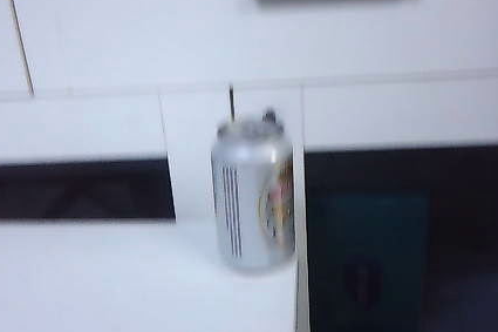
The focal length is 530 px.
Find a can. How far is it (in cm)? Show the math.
Pixel: (253, 150)
Endpoints: (251, 119), (253, 269)
Size in pixels = √((253 − 251)² + (269 − 119)²) = 150 px
Physical size ≈ 12.0 cm
Distance from the camera = focal length × physical size ÷ size in pixels = 530 × 12.0 ÷ 150 = 42.4 cm
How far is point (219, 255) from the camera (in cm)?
45.0
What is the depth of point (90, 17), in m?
0.506
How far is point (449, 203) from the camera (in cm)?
57.2
